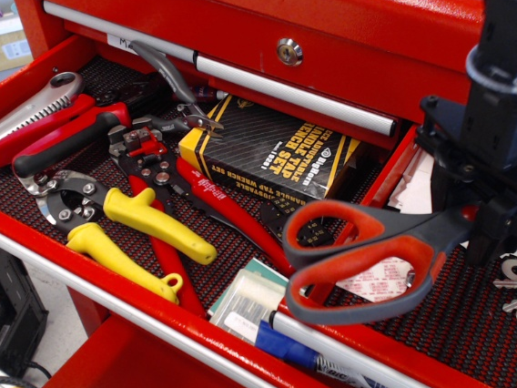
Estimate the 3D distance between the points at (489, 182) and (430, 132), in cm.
4.5
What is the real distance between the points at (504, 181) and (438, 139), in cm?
4.2
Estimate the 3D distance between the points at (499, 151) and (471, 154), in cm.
1.6
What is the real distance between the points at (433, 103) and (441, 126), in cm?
1.7
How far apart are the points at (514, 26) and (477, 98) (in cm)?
3.9
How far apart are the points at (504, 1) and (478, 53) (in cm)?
2.6
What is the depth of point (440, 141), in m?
0.291
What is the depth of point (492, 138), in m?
0.242
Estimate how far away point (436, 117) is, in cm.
27.7
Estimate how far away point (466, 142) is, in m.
0.259
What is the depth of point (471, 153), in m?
0.256
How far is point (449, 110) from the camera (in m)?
0.280
